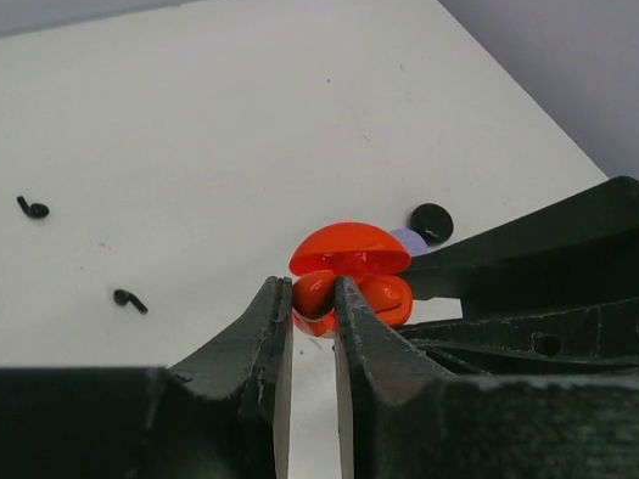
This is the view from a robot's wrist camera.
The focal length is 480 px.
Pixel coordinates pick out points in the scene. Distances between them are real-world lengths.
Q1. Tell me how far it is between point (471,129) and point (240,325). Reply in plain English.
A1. approx 0.590 m

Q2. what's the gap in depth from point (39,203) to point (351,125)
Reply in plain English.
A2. Around 0.145 m, I think.

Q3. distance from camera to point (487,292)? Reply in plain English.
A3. 0.225 m or so.

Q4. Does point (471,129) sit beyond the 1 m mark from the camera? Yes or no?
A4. no

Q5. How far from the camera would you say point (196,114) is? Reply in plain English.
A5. Point (196,114) sits about 0.532 m away.

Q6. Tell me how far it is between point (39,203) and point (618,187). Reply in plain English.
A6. Around 0.450 m, point to point.

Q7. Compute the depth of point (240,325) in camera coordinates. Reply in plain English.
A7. Around 0.102 m.

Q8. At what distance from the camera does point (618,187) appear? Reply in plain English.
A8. Around 0.175 m.

